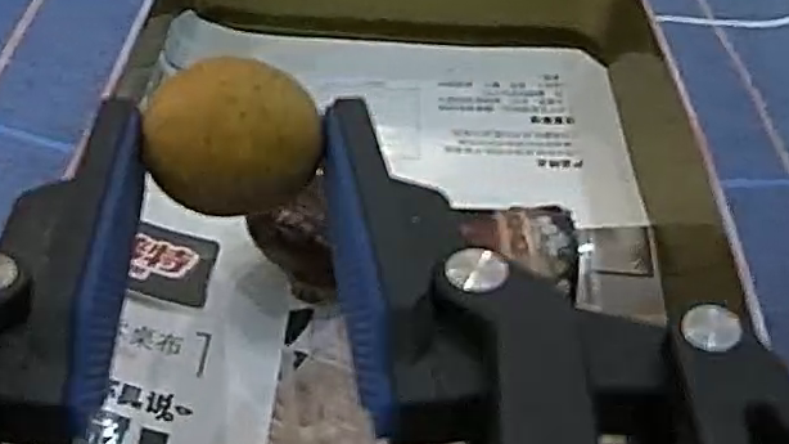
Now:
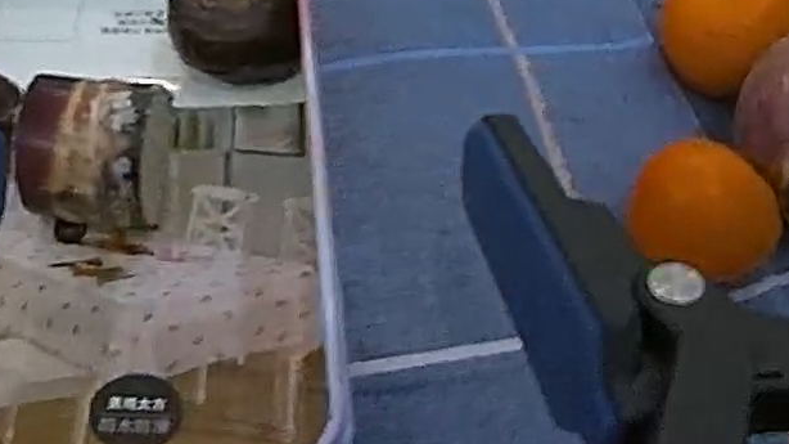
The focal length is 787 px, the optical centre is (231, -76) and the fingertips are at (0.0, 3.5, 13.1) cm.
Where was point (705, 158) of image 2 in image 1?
out of view
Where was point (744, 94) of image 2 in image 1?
out of view
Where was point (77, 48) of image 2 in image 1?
[426, 166]
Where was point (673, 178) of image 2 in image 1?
out of view
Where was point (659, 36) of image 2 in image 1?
out of view
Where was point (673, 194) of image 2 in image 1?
out of view
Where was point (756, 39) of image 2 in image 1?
out of view
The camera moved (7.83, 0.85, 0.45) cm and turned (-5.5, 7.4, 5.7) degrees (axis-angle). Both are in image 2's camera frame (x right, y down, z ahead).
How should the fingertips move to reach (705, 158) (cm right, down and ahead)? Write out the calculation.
Match in image 1: out of view, so can't triangulate
Depth ≈ 14.7 cm
Right of the camera ≈ 10.6 cm
Down from the camera ≈ 5.2 cm
Offset = (right, down, depth) - fingertips = (10.6, 5.2, 14.7) - (0.0, 3.5, 13.1) = (10.6, 1.7, 1.6) cm
Would the fingertips close on that exact spot? no
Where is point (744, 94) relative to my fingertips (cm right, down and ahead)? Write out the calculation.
Match in image 1: out of view, so can't triangulate
Depth ≈ 16.5 cm
Right of the camera ≈ 13.0 cm
Down from the camera ≈ 4.3 cm
Offset = (right, down, depth) - fingertips = (13.0, 4.3, 16.5) - (0.0, 3.5, 13.1) = (13.0, 0.8, 3.4) cm
Would the fingertips close on that exact spot? no
